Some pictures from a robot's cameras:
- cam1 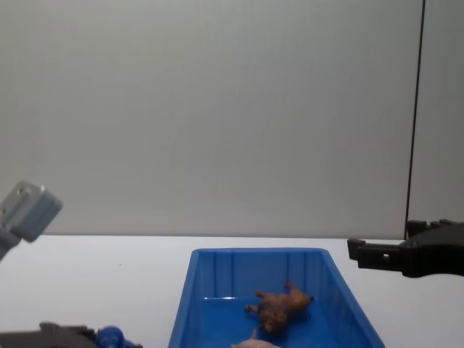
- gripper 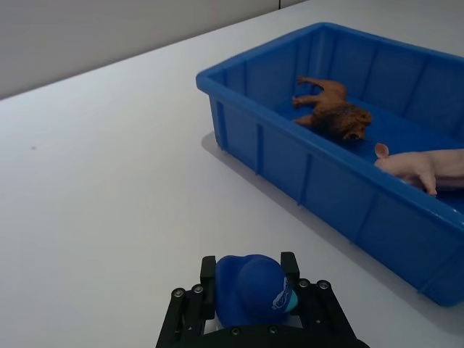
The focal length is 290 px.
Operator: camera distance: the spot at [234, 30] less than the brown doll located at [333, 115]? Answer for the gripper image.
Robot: No.
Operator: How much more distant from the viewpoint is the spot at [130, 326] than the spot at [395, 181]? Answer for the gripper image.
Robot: 2.6 cm.
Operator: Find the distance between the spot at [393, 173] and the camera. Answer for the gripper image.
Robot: 20.6 cm.
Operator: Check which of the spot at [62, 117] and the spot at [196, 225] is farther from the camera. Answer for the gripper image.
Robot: The spot at [62, 117].
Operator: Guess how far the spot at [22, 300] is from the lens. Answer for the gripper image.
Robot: 18.1 cm.
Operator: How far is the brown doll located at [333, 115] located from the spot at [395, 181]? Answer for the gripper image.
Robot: 12.2 cm.
